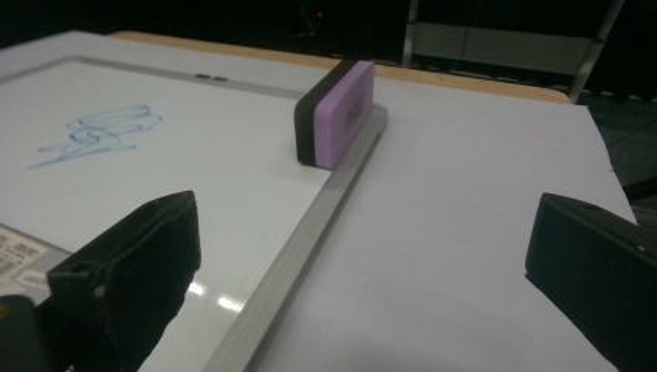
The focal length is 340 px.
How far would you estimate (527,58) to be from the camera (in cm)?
148.7

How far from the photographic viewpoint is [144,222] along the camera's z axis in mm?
70

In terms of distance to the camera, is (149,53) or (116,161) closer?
(116,161)

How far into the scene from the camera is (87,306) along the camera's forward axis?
5.5 cm

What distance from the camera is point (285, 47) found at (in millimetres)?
1728

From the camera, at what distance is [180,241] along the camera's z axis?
0.076 metres

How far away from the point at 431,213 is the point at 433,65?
163.4cm

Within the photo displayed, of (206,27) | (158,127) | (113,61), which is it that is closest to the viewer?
(158,127)

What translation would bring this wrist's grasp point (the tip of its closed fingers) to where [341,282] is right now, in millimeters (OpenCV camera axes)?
(-1, 48, 76)

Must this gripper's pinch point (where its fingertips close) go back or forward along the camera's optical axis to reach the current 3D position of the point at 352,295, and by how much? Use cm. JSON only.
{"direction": "forward", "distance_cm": 6.9}

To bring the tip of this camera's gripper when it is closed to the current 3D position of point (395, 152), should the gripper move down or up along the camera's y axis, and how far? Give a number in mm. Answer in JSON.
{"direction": "up", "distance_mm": 35}

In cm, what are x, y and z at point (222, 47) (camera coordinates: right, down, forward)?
(-18.2, -23.8, 57.9)

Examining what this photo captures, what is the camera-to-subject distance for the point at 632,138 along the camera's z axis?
5.089 feet

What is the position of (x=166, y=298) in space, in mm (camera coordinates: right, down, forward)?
(-35, 24, 72)

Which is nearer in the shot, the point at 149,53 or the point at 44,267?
the point at 44,267

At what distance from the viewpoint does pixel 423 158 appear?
0.282m

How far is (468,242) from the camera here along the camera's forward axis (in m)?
0.210

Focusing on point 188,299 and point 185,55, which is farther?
point 185,55

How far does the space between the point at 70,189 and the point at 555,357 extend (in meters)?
0.313

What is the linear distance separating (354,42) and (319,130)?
182.8 cm

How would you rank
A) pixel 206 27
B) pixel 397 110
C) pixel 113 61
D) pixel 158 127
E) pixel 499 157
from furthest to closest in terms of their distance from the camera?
pixel 206 27 → pixel 113 61 → pixel 397 110 → pixel 158 127 → pixel 499 157

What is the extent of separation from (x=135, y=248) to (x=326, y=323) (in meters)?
0.127

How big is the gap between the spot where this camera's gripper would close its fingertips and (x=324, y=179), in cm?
13.7

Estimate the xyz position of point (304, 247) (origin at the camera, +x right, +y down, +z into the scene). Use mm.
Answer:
(-14, 36, 197)

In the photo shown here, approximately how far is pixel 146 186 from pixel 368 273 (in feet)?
0.553

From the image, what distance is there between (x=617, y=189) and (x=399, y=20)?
1632mm

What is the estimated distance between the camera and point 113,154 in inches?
10.79
